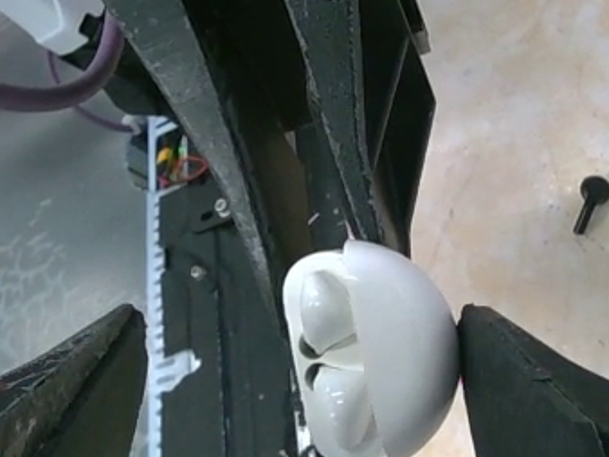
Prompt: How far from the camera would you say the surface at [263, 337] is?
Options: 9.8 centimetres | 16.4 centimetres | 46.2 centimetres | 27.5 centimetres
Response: 46.2 centimetres

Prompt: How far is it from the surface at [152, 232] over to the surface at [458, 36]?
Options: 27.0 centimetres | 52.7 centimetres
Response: 27.0 centimetres

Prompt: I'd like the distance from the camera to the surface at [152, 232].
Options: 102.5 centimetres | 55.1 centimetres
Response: 55.1 centimetres

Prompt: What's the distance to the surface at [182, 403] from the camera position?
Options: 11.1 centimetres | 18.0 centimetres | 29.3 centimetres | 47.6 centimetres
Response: 47.6 centimetres

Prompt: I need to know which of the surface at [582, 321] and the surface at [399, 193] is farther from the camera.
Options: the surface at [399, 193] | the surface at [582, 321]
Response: the surface at [582, 321]

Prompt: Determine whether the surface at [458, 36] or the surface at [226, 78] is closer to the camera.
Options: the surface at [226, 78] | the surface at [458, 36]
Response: the surface at [226, 78]

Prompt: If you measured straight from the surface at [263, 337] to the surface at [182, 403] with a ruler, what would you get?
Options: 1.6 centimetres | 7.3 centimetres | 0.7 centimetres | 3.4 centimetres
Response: 7.3 centimetres

